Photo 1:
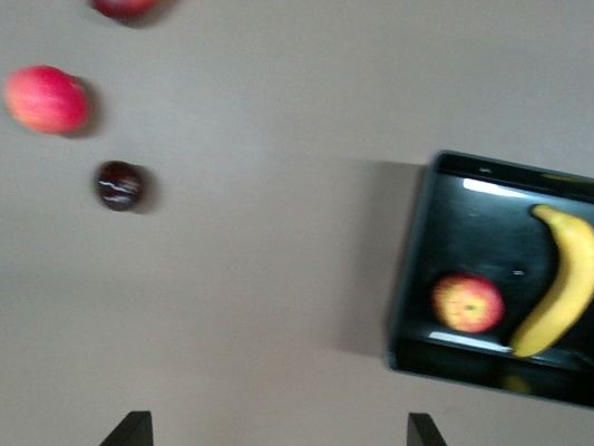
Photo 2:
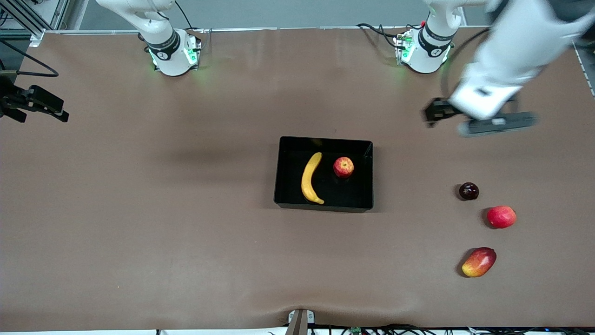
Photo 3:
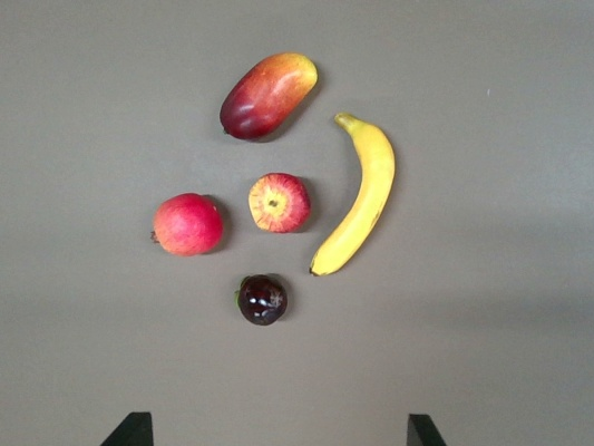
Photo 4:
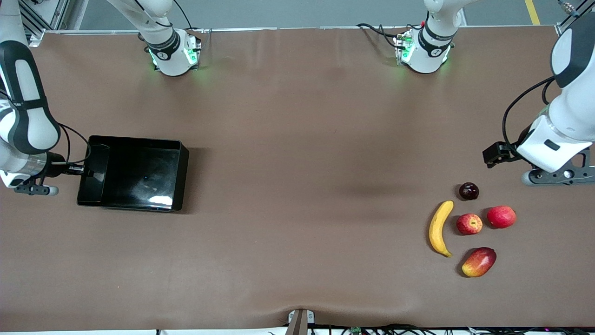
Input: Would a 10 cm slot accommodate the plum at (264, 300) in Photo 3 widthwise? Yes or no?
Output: Yes
